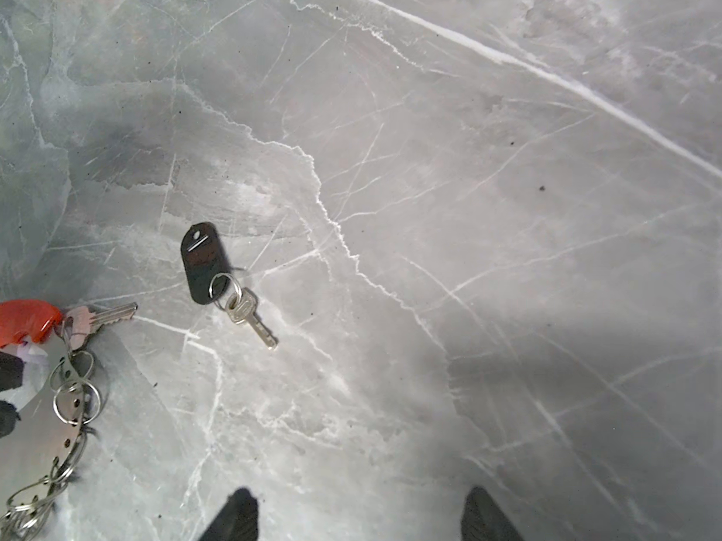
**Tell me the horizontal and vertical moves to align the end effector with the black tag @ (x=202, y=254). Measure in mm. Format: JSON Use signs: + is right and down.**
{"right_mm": -79, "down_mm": -6}

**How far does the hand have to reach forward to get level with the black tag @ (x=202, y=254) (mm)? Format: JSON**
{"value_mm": 130}

